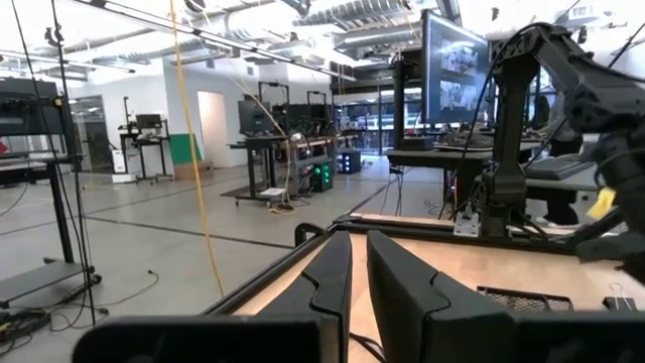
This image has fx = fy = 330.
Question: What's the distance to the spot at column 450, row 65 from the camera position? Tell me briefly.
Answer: The estimated depth of the spot at column 450, row 65 from the camera is 54.0 inches.

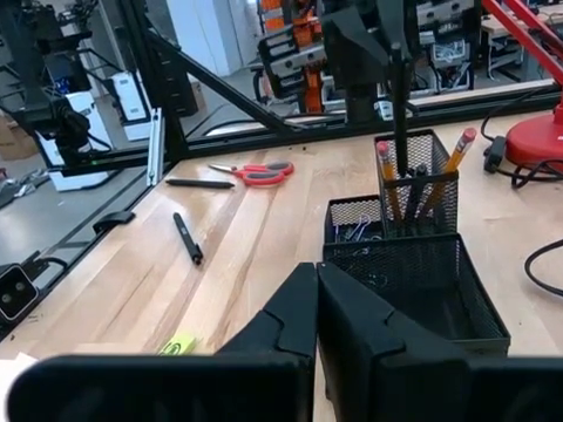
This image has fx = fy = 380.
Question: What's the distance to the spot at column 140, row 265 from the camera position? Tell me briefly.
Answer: The estimated depth of the spot at column 140, row 265 from the camera is 17.2 inches.

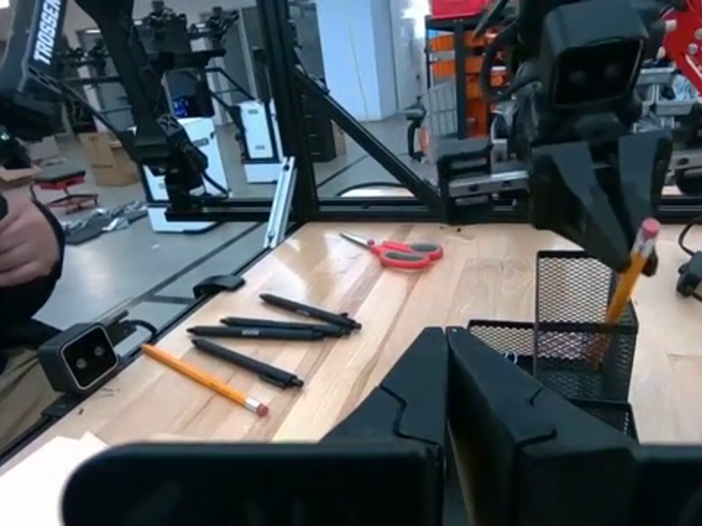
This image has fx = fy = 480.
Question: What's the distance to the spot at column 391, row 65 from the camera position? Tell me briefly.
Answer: The estimated depth of the spot at column 391, row 65 from the camera is 193.1 inches.

